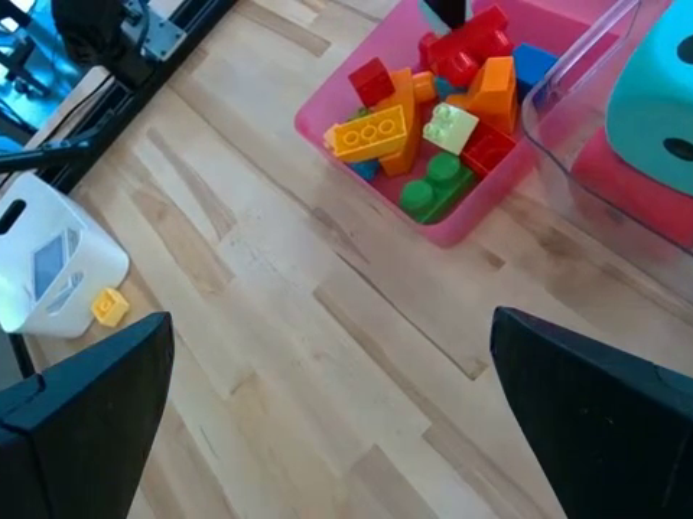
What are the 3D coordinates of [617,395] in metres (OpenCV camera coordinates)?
(0.043, 0.022, 0.079)

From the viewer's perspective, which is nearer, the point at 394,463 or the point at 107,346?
the point at 107,346

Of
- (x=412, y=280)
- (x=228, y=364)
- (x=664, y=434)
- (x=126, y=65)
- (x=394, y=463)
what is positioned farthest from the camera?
(x=126, y=65)

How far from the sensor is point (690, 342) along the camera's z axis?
0.329 metres

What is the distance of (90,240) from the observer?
48.9 centimetres

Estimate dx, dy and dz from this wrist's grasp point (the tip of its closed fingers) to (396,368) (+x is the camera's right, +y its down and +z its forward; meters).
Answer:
(0.040, 0.071, 0.281)

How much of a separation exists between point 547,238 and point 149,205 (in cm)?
45.0

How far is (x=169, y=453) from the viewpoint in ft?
1.442

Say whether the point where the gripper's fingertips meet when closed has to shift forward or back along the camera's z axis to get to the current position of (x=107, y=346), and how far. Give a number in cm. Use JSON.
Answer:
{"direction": "back", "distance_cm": 2.8}

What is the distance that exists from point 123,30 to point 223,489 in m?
0.559

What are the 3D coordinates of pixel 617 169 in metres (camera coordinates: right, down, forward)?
(0.163, -0.055, 0.302)

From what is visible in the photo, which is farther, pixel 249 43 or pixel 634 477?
pixel 249 43

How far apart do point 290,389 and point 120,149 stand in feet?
1.449

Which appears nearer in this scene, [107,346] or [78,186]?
[107,346]

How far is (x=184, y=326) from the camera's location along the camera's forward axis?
1.593ft

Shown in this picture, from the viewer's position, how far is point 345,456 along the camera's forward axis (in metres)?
0.381

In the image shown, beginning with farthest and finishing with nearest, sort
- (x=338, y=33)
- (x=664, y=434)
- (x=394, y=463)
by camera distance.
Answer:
(x=338, y=33) > (x=394, y=463) > (x=664, y=434)

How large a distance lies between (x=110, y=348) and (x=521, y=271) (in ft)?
1.148

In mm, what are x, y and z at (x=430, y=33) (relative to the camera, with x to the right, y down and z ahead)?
(77, -210, 443)

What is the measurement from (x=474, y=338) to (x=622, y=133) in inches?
6.95

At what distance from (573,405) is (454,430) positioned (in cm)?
29.1

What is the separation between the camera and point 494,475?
34.0cm

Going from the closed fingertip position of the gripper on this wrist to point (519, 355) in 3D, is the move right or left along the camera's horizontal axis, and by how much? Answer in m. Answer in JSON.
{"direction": "right", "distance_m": 0.038}

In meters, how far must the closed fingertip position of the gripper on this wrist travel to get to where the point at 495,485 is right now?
0.287

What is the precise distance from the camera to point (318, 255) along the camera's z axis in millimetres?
454

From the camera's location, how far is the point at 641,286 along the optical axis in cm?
35.0

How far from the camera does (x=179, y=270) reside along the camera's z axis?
1.690 feet
